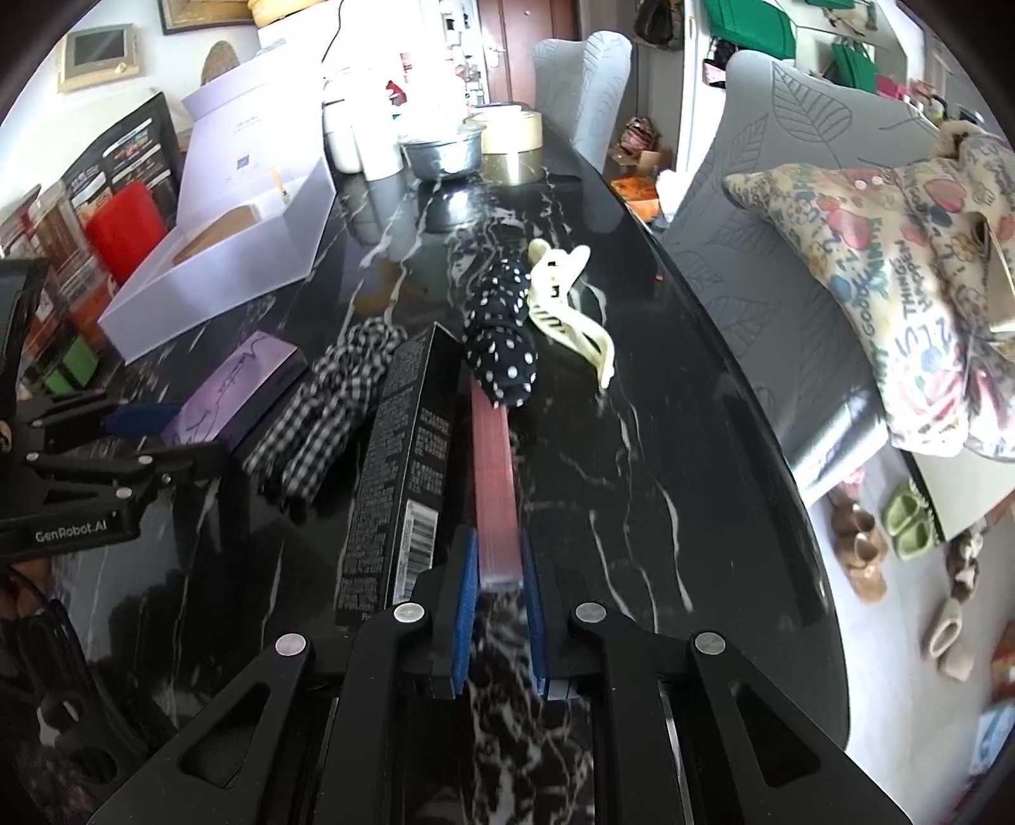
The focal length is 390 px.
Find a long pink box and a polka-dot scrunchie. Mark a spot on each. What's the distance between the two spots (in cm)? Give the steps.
Long pink box: pixel (492, 462), depth ≈ 13.2 cm
Polka-dot scrunchie: pixel (504, 343), depth ≈ 14.8 cm
Offset in the image plane ≈ 4.5 cm
Depth offset = 14.8 - 13.2 = 1.6 cm
Straight-line distance = sqrt(offset in the image plane^2 + depth offset^2) = sqrt(4.5^2 + 1.6^2) = 4.8 cm
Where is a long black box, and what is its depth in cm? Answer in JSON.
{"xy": [406, 471], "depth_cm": 11.7}
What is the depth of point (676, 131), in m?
1.393
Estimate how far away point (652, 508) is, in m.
0.133
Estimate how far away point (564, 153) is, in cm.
39.7
